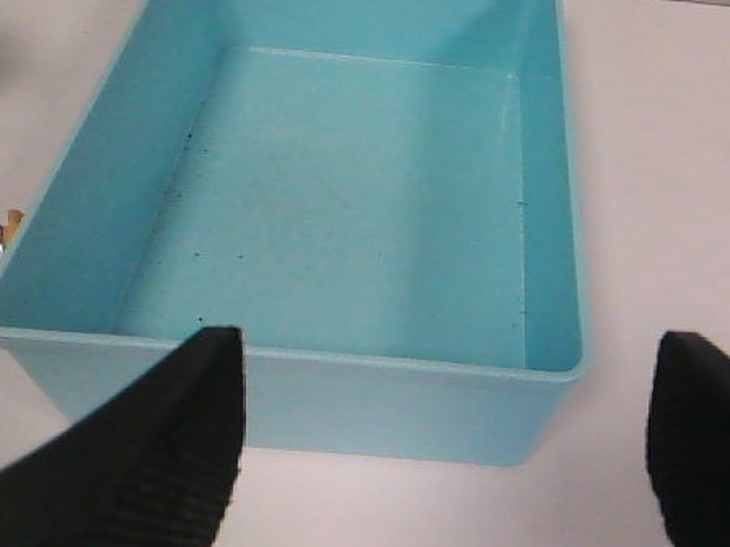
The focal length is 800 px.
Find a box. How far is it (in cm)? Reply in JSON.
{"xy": [315, 161], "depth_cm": 50.8}
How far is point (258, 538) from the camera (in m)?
0.365
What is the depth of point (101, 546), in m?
0.071
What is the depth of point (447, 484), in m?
0.389
